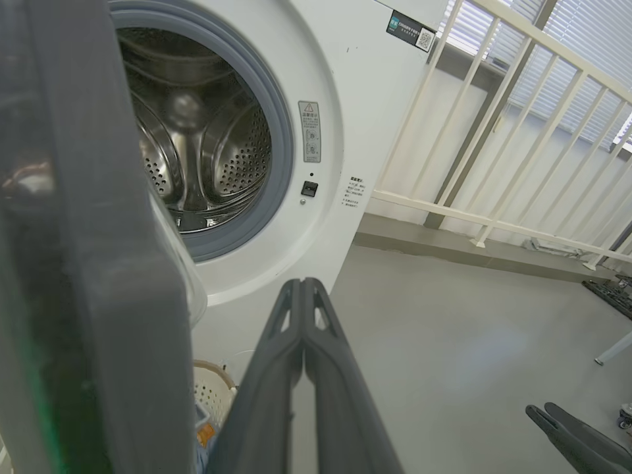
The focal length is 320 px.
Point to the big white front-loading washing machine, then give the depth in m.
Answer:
(353,79), 0.378 m

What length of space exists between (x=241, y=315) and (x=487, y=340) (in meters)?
0.893

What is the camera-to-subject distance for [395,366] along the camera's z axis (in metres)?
0.840

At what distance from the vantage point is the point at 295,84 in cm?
37.0

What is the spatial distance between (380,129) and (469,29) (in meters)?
1.035

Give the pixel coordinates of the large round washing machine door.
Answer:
(62, 264)

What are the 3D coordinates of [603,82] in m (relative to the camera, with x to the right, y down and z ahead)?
(1.124, -0.604, 1.218)

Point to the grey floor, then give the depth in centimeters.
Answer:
[451, 330], 105.1 centimeters

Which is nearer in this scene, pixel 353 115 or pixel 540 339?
pixel 353 115

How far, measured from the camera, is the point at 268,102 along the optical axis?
371 millimetres

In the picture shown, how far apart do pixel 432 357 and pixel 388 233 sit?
1.976ft

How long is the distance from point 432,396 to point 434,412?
4.3cm

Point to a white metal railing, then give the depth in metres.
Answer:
[517,125], 1.328 metres

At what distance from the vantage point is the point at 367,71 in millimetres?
377

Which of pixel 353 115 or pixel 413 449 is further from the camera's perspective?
pixel 413 449

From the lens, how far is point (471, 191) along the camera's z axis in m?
1.534

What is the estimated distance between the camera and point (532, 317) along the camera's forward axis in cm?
129.2

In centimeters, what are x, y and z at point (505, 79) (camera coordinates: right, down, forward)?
(72.1, -59.8, 121.0)

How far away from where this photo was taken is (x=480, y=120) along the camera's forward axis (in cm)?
134.8

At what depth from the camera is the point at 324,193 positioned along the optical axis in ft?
1.501

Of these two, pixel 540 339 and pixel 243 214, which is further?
pixel 540 339
